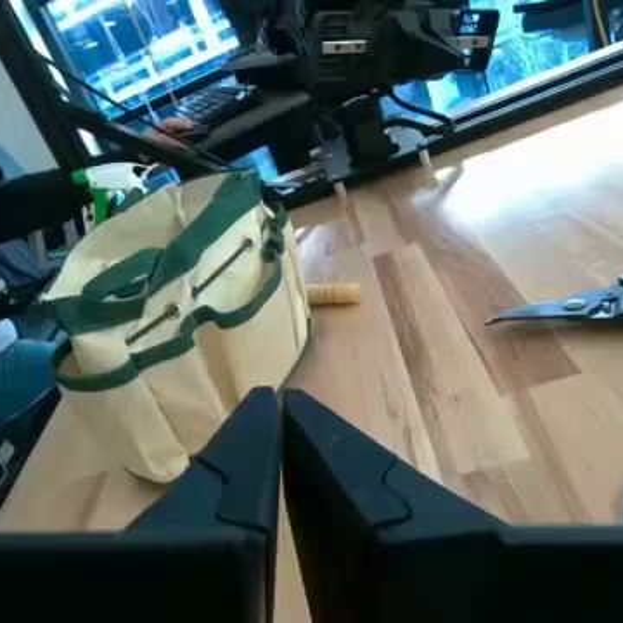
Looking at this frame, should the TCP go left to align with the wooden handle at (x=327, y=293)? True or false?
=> false
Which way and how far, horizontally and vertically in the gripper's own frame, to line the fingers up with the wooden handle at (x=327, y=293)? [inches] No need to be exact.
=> 3 in to the right, then 4 in down
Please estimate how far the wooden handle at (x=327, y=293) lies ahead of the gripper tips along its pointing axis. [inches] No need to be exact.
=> roughly 14 in
